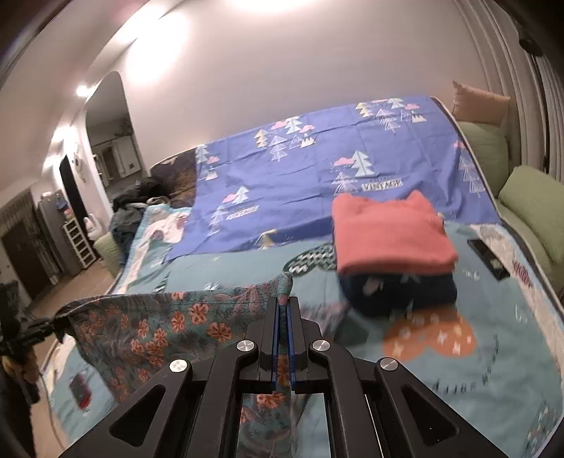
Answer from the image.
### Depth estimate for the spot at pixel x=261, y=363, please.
I'd say 7.2 cm.

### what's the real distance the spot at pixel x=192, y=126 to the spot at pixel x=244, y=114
I'd say 42.8 cm.

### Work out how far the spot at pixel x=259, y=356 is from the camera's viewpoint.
Approximately 7.4 cm.

